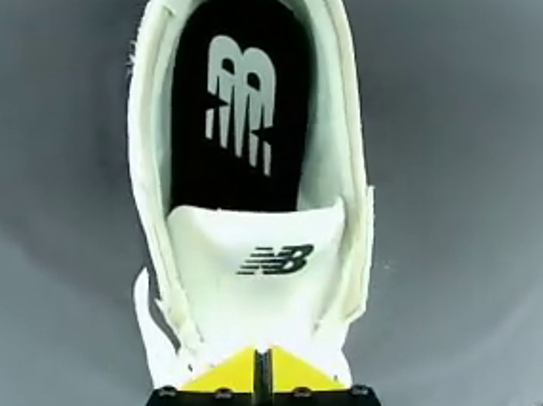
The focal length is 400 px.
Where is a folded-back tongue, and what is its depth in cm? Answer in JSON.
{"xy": [258, 271], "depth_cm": 12.1}
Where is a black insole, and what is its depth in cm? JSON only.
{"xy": [241, 81], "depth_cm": 16.5}
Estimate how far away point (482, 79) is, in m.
0.218
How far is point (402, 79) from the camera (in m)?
0.213
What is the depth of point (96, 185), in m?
0.209
